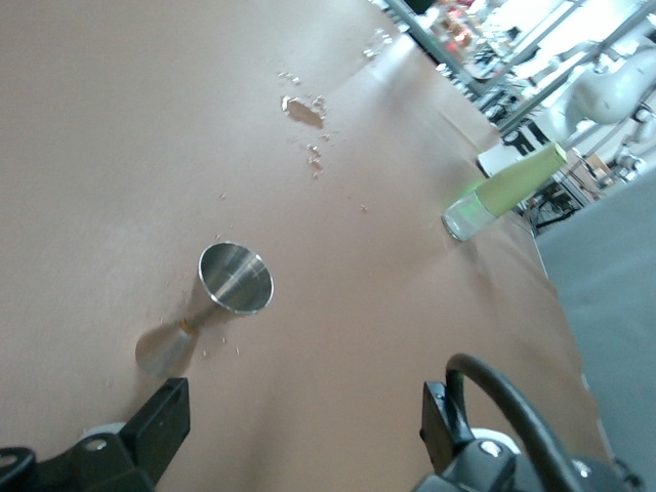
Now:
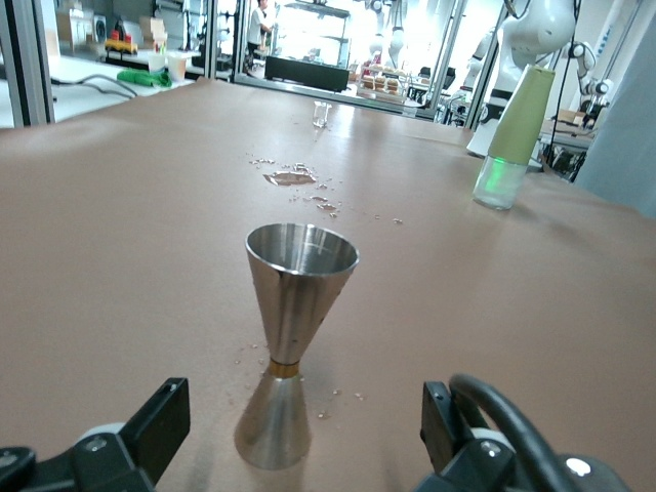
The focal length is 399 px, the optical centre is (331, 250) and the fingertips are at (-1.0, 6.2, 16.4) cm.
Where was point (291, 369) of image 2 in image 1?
[194, 332]
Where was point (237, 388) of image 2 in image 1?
[156, 306]
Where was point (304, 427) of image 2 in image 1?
[187, 360]
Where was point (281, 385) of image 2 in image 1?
[183, 336]
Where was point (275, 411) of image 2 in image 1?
[171, 346]
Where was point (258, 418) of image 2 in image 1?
[158, 343]
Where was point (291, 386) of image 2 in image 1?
[189, 340]
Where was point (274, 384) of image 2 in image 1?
[178, 333]
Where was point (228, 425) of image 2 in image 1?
[137, 331]
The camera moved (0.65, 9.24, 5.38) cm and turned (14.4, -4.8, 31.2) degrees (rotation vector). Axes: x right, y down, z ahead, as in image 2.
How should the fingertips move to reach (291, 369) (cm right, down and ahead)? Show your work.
Same point in image 1: (194, 332)
Lens distortion: small
With the camera's turn undone = (194, 332) rotated by (-14.4, 4.8, -31.2) degrees = (312, 495)
Shift in y = 495 - 369 = 126 px
Pixels from centre = 495 - 250 = 245 px
Depth = (focal length * move down - pixels from centre * move ahead) / shift = (399 * 9.24 - 245 * 5.38) / 126 = (3686.76 - 1318.1) / 126 = 2368.66 / 126 = 18.8 cm
Right of the camera = (x - centre x) * depth / focal length = (291 - 331) * 18.8 / 399 = -1.9 cm
Down from the camera = (y - centre y) * depth / focal length = (369 - 250) * 18.8 / 399 = 5.6 cm
Offset = (right, down, depth) - fingertips = (-1.9, 5.6, 18.8) - (-1.0, 6.2, 16.4) = (-0.9, -0.6, 2.4) cm
If I closed now, would that point be between the fingertips? no
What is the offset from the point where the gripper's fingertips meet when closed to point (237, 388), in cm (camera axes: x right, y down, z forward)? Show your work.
Same point in image 1: (156, 306)
Lens distortion: small
With the camera's turn undone = (156, 306) rotated by (-14.4, 4.8, -31.2) degrees = (263, 489)
Shift in y = 489 - 388 = 101 px
Pixels from centre = 489 - 250 = 239 px
Depth = (focal length * move down - pixels from centre * move ahead) / shift = (399 * 9.24 - 239 * 5.38) / 101 = (3686.76 - 1285.82) / 101 = 2400.94 / 101 = 23.8 cm
Right of the camera = (x - centre x) * depth / focal length = (237 - 331) * 23.8 / 399 = -5.6 cm
Down from the camera = (y - centre y) * depth / focal length = (388 - 250) * 23.8 / 399 = 8.2 cm
Offset = (right, down, depth) - fingertips = (-5.6, 8.2, 23.8) - (-1.0, 6.2, 16.4) = (-4.6, 2.0, 7.4) cm
If I closed now, would that point be between the fingertips? no
